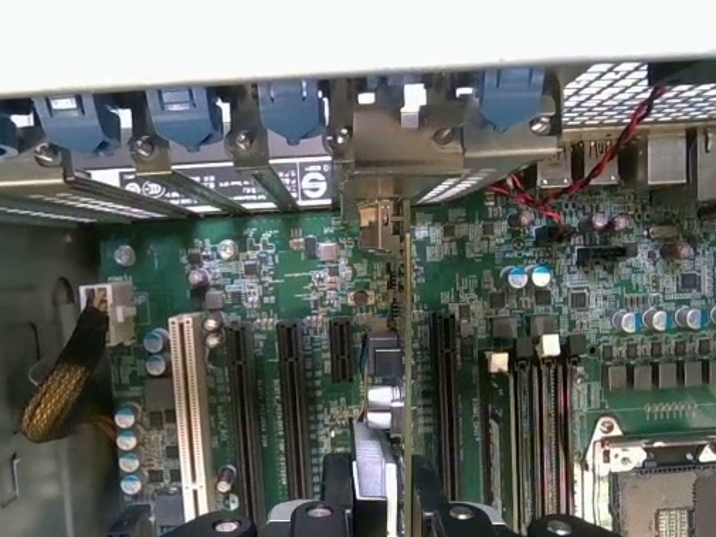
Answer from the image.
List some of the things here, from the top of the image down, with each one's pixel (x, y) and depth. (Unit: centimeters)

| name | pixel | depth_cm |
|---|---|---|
| blue plastic clip | [508, 97] | 10.1 |
| blue plastic clip | [291, 109] | 10.1 |
| blue plastic clip | [190, 118] | 10.1 |
| blue plastic clip | [81, 123] | 10.2 |
| black cable bundle | [57, 405] | 16.0 |

